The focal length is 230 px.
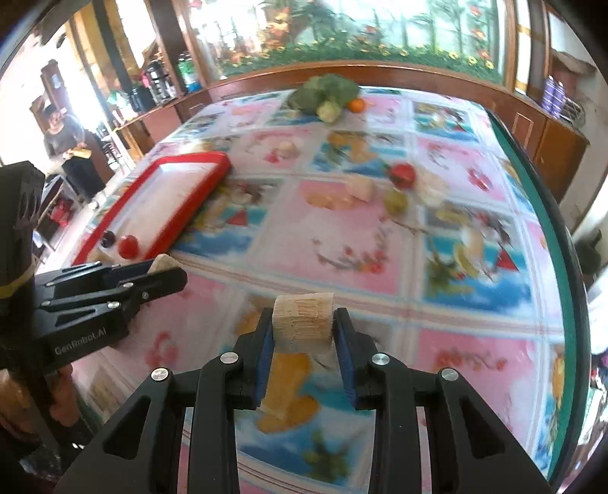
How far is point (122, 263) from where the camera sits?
246 millimetres

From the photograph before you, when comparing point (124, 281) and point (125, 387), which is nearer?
point (124, 281)

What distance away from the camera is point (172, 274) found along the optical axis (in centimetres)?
15.1

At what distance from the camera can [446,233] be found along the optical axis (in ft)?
0.637

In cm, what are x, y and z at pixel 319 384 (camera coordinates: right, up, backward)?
(1.2, -9.0, -14.3)

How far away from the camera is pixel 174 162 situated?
1.158 feet

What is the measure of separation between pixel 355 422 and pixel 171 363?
156 millimetres

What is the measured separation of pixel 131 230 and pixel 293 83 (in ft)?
3.849

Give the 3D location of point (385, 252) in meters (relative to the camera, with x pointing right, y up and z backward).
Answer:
(0.073, 0.001, -0.195)

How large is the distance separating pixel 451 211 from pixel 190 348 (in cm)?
28.4

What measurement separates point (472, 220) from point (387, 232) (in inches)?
4.02

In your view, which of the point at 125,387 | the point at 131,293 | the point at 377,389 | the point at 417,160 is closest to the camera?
the point at 377,389

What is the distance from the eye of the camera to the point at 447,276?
0.557 ft

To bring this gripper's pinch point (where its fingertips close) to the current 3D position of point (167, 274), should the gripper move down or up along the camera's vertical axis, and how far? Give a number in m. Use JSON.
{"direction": "up", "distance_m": 0.021}

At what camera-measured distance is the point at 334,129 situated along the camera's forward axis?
34.2 centimetres

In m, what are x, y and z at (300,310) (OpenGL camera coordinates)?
(-0.001, -0.028, -0.112)

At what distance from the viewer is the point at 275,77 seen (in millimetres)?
1009

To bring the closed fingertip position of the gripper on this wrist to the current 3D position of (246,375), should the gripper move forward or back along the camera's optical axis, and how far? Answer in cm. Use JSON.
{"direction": "back", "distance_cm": 5.7}

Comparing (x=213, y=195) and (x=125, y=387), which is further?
(x=213, y=195)

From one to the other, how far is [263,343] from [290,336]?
0.023 metres

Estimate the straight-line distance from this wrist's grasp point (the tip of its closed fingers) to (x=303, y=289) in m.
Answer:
0.060

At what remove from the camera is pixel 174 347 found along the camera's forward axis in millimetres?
173

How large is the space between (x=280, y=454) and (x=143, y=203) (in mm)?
397

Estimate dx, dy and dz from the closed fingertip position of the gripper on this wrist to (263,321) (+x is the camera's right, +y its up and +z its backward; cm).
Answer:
(-2.0, 0.4, 2.2)

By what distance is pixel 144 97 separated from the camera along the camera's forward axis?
1138mm

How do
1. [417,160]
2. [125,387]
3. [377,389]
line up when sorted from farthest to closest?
[417,160] > [125,387] > [377,389]

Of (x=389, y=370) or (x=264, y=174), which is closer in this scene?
(x=389, y=370)
